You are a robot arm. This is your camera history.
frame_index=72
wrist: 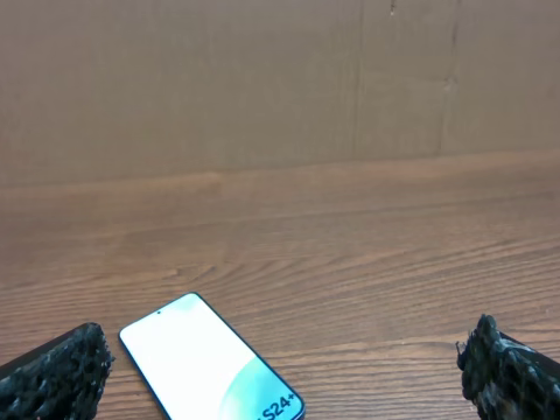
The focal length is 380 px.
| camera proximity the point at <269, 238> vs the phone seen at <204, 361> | phone seen at <204, 361> |
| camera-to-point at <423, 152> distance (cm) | 63 |
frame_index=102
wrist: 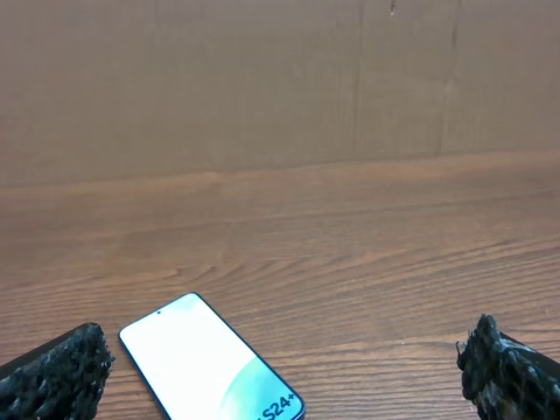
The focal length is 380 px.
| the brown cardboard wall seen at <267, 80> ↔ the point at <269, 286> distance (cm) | 33 |
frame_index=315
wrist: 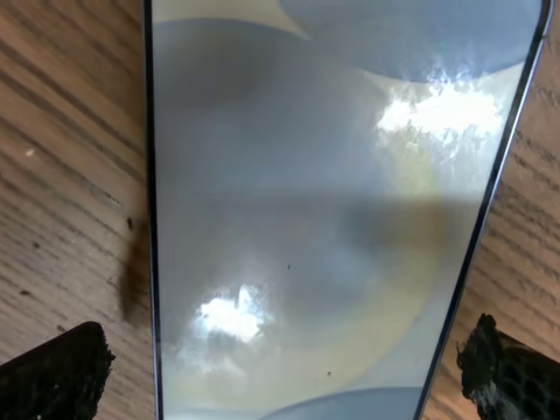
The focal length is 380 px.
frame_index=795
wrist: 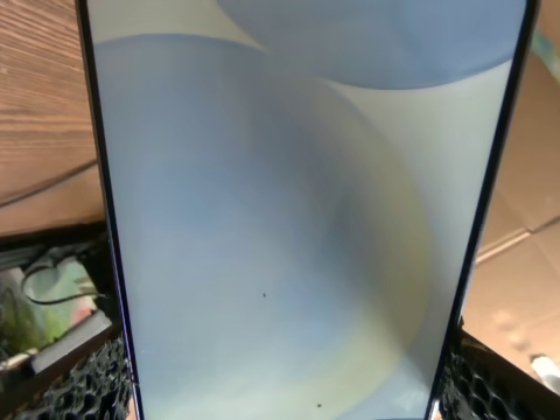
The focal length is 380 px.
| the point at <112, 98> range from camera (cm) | 7 |
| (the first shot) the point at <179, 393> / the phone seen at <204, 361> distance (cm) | 3 |
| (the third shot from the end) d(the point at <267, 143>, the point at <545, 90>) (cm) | 46 |
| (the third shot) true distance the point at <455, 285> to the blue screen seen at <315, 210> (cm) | 4 |
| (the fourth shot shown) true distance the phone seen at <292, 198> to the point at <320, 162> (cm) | 1 |
